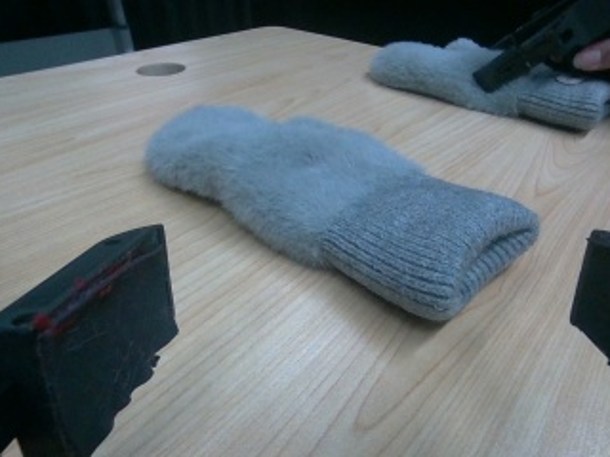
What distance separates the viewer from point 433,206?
166 millimetres

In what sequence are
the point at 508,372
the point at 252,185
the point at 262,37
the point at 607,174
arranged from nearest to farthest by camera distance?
1. the point at 508,372
2. the point at 252,185
3. the point at 607,174
4. the point at 262,37

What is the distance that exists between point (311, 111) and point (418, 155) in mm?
111

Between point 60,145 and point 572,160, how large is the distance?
359 mm

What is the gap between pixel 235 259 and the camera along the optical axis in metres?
0.195

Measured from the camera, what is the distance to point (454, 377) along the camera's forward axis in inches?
5.56

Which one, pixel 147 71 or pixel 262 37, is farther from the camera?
pixel 262 37

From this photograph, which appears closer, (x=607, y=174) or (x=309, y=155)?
(x=309, y=155)

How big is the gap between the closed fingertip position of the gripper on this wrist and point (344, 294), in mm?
68

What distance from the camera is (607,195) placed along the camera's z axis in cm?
23.9

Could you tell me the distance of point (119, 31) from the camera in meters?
1.128

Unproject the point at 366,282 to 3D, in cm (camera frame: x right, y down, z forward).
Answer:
(2.5, 2.2, 16.5)

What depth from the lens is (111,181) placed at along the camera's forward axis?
256 mm

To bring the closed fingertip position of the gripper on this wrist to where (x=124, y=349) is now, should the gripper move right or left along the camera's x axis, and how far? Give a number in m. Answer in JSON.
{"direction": "left", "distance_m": 0.050}

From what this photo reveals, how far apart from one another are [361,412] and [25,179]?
0.795 feet

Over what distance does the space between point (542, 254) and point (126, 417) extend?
0.189 m

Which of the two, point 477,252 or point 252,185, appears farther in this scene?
point 252,185

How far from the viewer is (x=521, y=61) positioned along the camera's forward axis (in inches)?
12.52

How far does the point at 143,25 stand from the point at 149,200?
107.4 cm

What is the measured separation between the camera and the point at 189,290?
0.179 metres

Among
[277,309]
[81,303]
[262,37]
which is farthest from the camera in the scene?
[262,37]

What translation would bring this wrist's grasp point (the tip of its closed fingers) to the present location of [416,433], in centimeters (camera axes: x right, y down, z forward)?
(1.7, 5.7, 1.4)

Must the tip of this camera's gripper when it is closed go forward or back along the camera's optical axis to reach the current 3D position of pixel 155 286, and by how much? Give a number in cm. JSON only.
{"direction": "back", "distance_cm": 2.7}

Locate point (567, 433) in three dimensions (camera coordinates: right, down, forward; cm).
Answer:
(8.2, 6.5, 12.4)

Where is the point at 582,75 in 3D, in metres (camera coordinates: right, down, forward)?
(0.220, -0.122, 0.311)

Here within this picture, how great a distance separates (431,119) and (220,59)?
0.875 feet

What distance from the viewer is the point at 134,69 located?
17.63 inches
